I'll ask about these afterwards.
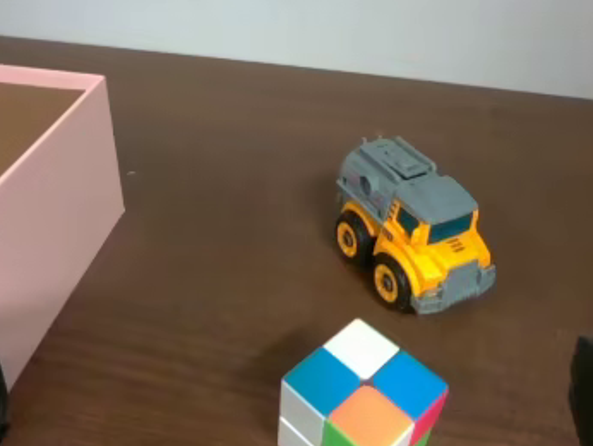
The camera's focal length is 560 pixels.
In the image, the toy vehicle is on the right.
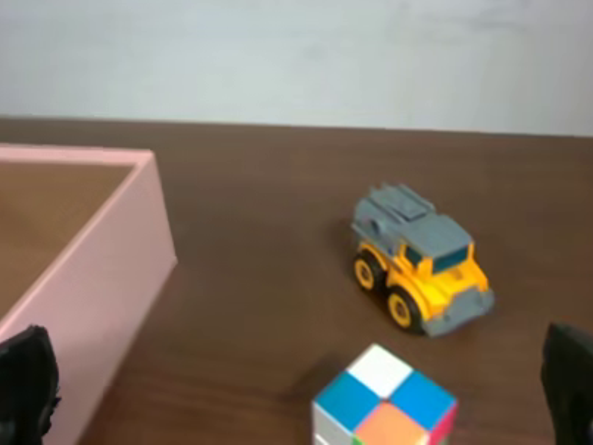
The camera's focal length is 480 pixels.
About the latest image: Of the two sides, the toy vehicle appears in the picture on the right.
